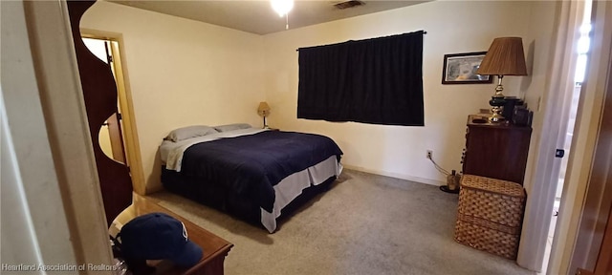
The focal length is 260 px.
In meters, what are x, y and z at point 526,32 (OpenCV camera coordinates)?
(2.23, -1.06, 2.61)

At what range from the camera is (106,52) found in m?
3.11

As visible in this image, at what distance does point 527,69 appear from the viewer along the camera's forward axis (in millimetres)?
2289

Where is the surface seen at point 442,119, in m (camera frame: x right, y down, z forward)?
(1.72, -0.22, 3.25)

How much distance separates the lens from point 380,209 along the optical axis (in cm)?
277

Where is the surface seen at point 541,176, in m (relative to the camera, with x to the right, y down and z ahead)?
(1.53, 0.25, 1.67)

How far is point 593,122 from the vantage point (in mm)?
803

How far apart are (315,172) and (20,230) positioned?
2695 millimetres

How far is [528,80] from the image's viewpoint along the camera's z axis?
2236 millimetres

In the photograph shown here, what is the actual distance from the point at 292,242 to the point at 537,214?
1.78 m

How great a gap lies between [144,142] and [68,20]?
3323 mm

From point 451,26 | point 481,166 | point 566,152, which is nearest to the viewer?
point 566,152

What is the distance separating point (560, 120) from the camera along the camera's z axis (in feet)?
5.20

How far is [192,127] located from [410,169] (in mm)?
3080

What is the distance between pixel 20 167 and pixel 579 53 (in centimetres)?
237

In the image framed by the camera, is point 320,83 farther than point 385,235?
Yes

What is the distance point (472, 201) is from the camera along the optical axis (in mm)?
1994

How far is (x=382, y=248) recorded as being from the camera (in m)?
2.11

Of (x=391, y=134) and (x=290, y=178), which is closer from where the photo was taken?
(x=290, y=178)

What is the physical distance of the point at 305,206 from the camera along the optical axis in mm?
2861

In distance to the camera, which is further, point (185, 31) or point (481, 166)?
point (185, 31)

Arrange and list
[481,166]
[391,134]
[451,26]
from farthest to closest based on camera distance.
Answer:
[391,134]
[451,26]
[481,166]

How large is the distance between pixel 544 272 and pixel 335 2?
123 inches
